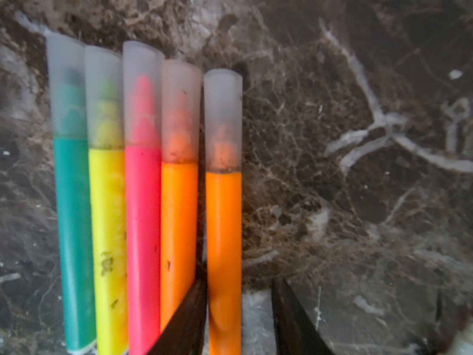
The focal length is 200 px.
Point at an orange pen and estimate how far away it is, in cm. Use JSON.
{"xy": [181, 78], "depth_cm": 7.5}
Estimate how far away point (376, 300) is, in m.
0.095
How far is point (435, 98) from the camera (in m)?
0.081
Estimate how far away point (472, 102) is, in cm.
8.0
